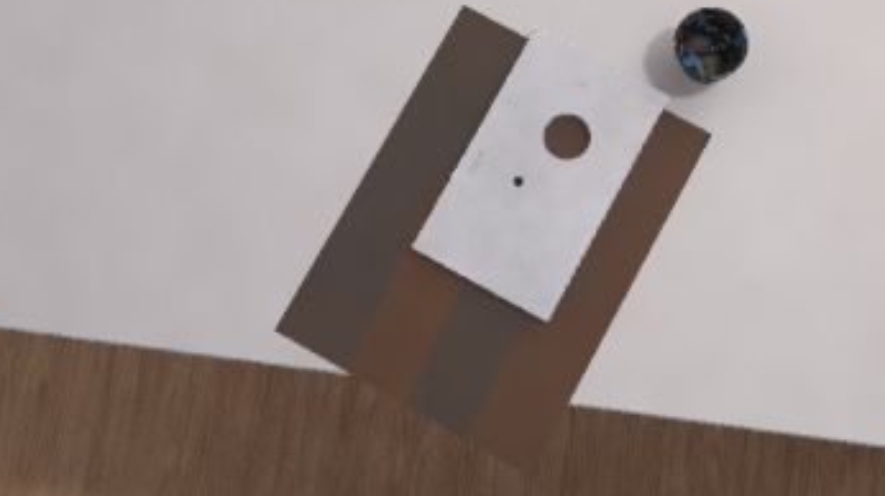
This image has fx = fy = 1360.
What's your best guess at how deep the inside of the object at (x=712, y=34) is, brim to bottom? approximately 50 mm
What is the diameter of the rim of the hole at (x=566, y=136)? approximately 40 mm
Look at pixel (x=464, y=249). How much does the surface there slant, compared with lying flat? approximately 0°
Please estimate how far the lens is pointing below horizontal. approximately 81°
